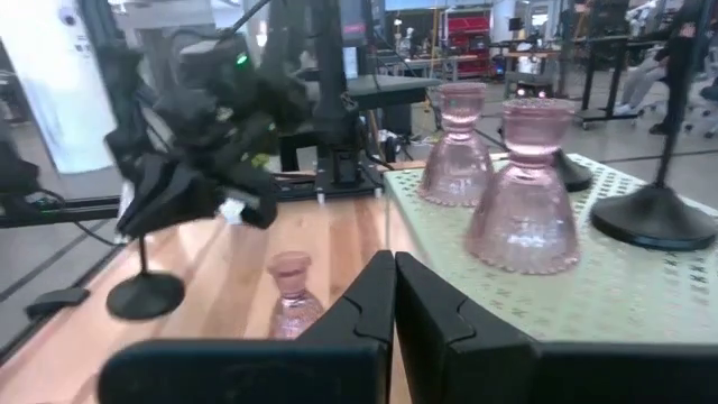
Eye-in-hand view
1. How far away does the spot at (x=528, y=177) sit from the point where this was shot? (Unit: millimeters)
210
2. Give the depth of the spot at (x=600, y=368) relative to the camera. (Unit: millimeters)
36
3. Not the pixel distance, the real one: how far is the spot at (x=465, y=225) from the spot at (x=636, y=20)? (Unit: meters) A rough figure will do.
5.28
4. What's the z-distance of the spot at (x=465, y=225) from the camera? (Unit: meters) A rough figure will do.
0.27
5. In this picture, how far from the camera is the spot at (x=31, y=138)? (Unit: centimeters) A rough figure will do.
408
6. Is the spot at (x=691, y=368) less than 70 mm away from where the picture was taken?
Yep.
